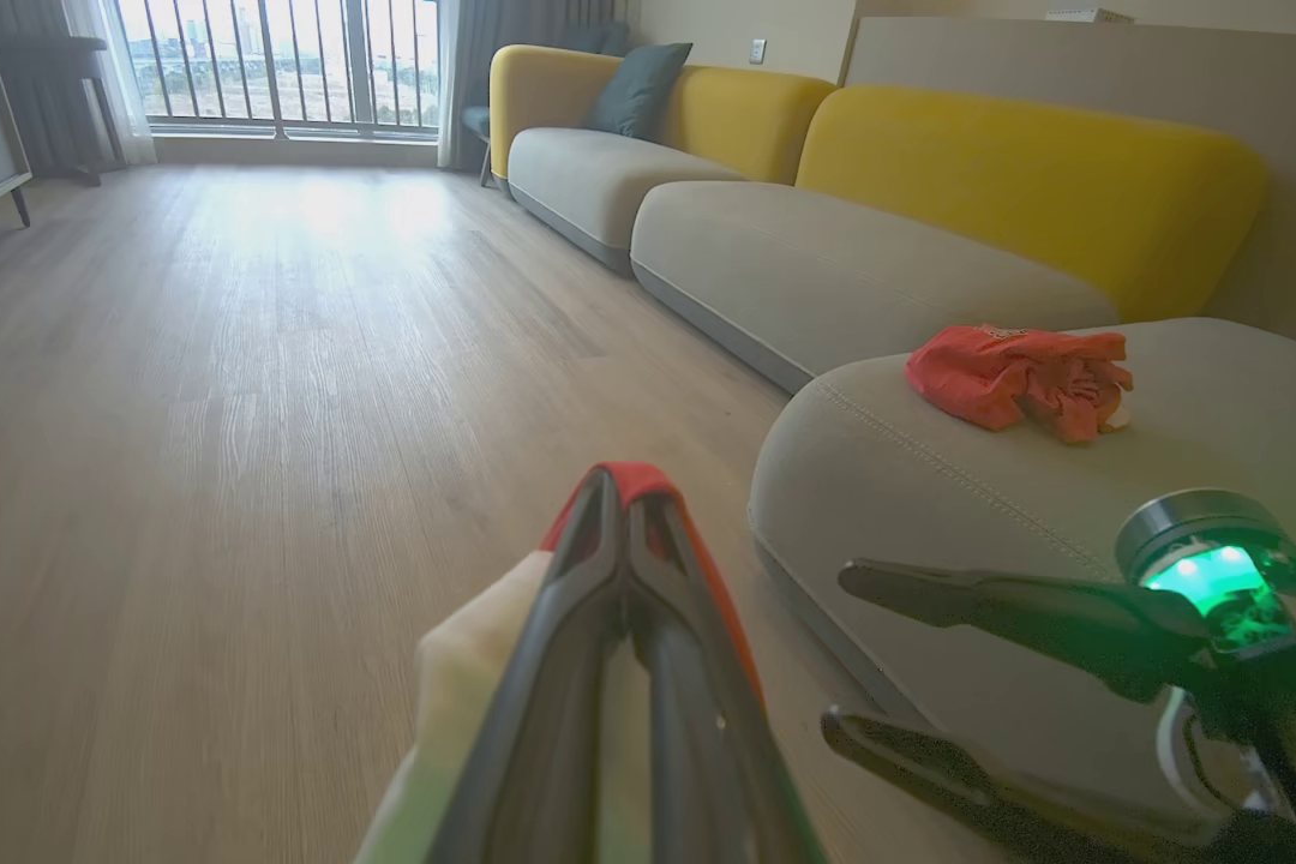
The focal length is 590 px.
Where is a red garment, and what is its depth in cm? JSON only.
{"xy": [994, 373], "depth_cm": 54.7}
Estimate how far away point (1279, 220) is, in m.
1.201
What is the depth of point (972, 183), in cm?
142.2
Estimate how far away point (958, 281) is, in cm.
104.0
